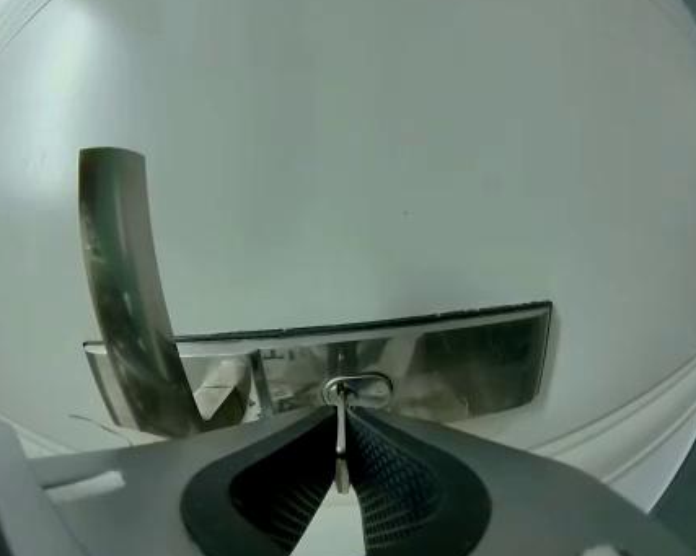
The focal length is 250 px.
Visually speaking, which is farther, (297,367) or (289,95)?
(297,367)

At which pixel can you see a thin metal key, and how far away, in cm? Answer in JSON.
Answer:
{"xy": [343, 436], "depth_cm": 9.6}

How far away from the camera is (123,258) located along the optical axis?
7.0 centimetres

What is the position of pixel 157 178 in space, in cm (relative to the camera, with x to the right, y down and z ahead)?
(-9.9, -5.4, 10.6)

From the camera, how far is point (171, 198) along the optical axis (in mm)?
109

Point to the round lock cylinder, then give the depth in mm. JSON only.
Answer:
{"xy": [357, 390], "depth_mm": 134}

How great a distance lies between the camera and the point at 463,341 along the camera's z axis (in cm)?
12.9

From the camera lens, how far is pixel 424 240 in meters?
0.120

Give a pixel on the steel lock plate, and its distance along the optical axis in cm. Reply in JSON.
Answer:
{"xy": [465, 356], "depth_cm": 13.0}

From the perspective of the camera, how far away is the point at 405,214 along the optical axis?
0.117 m

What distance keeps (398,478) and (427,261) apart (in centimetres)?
9.6

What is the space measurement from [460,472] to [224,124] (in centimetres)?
16.6

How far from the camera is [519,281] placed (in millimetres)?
128

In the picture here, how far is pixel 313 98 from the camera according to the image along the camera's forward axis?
103mm

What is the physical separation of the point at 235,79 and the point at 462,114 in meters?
0.114

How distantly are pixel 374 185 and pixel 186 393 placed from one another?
5.24 inches

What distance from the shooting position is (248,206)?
0.371 feet

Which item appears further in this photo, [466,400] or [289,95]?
[466,400]

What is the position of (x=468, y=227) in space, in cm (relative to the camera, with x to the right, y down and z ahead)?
(6.2, -2.7, 12.0)

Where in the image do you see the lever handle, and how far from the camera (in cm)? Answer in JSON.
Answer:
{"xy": [118, 268], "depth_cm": 6.9}
